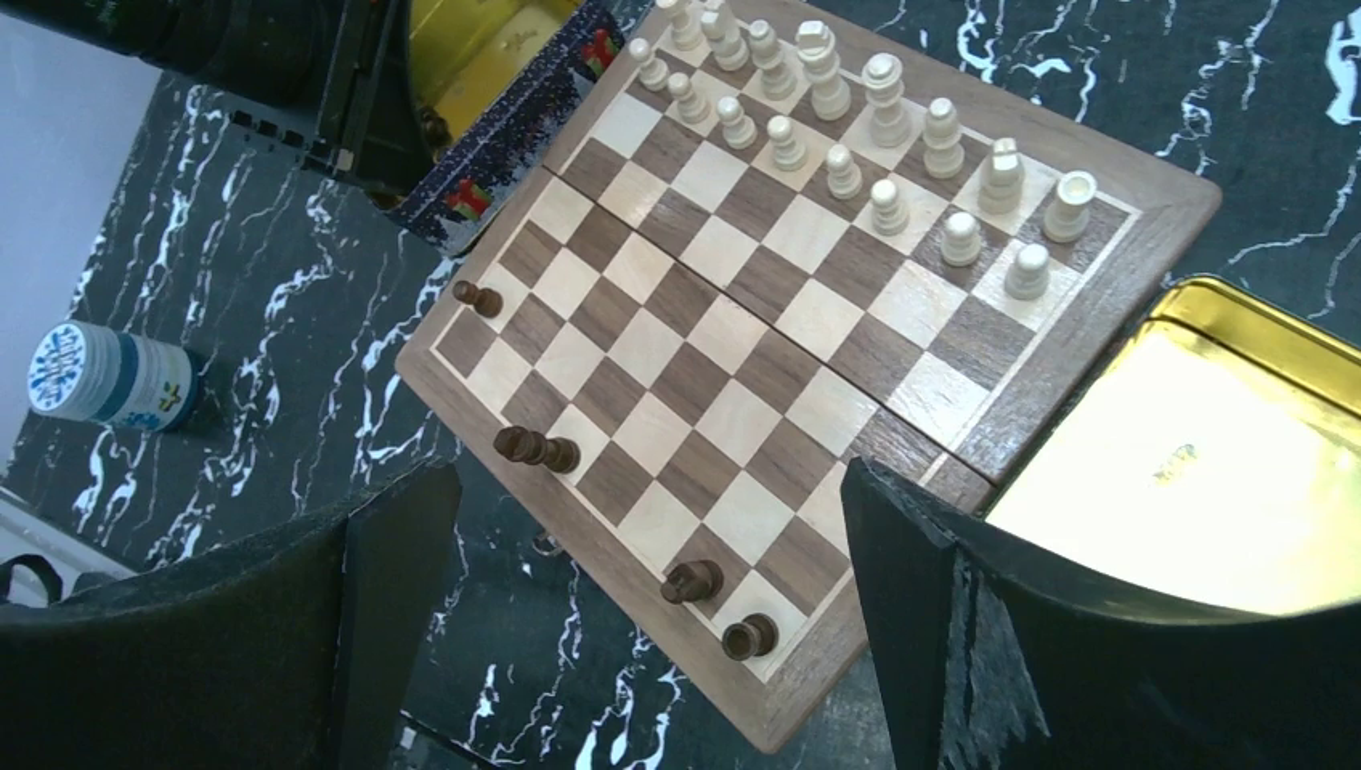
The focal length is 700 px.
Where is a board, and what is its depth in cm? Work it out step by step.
Pixel: (743, 344)
Opposite edges: (581, 562), (961, 73)
Size in the image = √((961 - 581)² + (562 - 73)²) = 619 px
Real size ≈ 28.3 cm
Distance = focal length × real size / size in the image = 700 × 28.3 / 619 = 32.0 cm
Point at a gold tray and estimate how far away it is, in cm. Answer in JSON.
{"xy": [1188, 485], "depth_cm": 26.4}
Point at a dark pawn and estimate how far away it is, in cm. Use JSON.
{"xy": [483, 300], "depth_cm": 36.8}
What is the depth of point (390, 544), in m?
0.115
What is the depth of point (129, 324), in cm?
54.5
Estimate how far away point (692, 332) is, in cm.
33.1
